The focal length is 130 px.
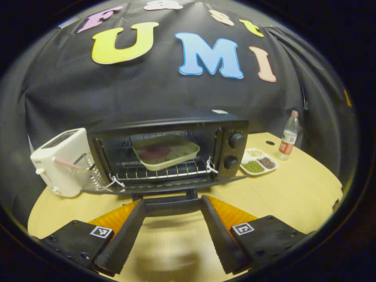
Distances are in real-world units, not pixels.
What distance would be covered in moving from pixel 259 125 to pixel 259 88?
0.917ft

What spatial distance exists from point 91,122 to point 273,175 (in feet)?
2.677

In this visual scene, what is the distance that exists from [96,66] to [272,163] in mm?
888

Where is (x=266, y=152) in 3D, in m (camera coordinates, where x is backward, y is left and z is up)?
(-0.490, -0.357, -0.058)

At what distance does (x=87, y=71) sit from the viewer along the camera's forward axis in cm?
36.1

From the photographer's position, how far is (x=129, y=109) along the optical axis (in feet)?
1.728

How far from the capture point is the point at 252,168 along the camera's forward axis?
14.46 inches

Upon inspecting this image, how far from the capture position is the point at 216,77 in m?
0.568

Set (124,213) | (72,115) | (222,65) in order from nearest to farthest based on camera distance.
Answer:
(124,213), (72,115), (222,65)

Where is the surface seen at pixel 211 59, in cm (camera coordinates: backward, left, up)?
(-52.4, -14.2, 48.2)

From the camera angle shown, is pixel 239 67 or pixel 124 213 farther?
pixel 239 67

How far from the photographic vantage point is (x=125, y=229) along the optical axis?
66 mm

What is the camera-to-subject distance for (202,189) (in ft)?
1.014

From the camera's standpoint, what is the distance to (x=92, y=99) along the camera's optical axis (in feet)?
1.445

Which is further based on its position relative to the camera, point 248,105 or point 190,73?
point 248,105

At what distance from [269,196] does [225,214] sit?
0.857 feet

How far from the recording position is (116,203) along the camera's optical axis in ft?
0.785

